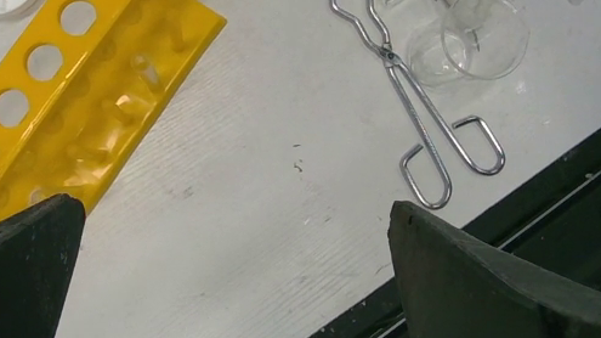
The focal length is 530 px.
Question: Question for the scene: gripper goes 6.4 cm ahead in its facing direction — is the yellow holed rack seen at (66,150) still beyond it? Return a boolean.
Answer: true

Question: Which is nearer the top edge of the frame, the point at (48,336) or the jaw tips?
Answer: the jaw tips

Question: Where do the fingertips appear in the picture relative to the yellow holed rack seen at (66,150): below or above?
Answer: below

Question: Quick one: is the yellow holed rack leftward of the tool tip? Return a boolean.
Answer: true

